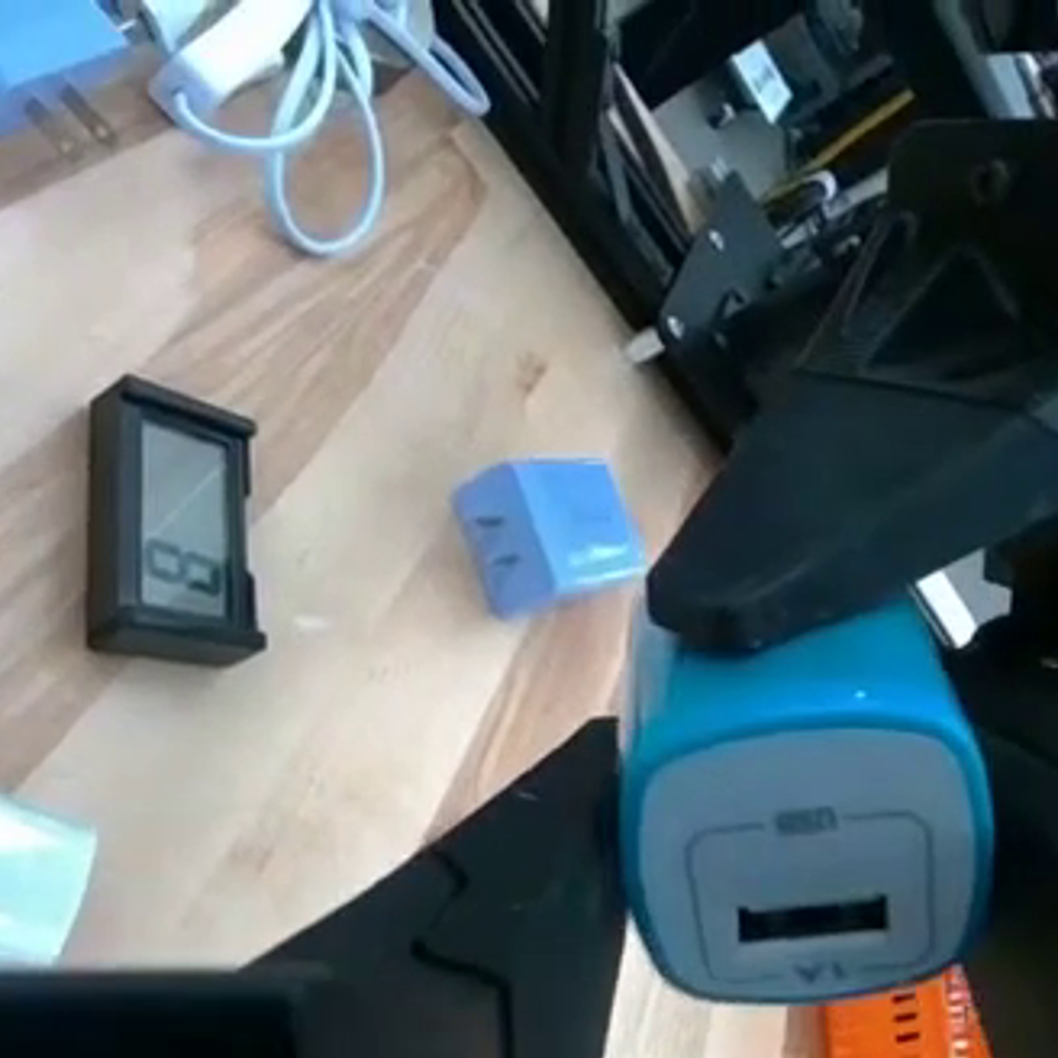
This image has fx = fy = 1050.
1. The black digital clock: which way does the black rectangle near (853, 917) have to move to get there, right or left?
left
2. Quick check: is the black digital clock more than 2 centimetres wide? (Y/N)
Y
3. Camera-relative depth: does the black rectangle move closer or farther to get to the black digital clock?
farther
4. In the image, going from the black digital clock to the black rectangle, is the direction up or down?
down
